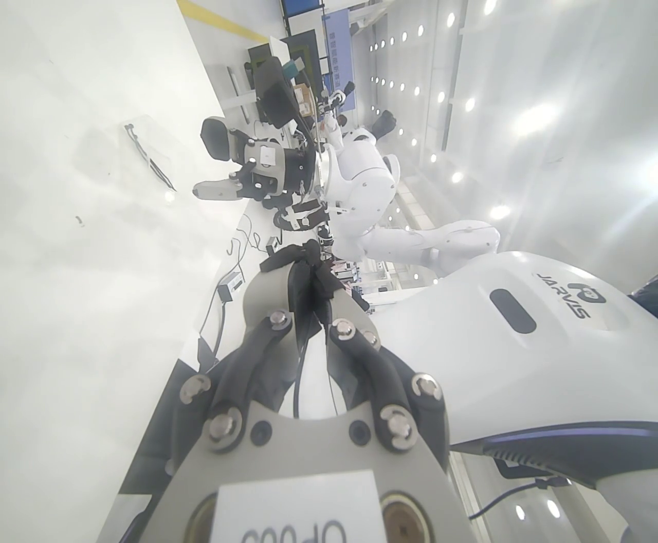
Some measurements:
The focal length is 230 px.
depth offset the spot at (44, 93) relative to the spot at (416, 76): -484.4 cm
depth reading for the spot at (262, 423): 6.2 cm
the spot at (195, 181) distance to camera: 45.4 cm
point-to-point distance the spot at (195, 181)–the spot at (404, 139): 662.5 cm
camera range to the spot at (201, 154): 49.2 cm
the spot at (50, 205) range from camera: 22.6 cm
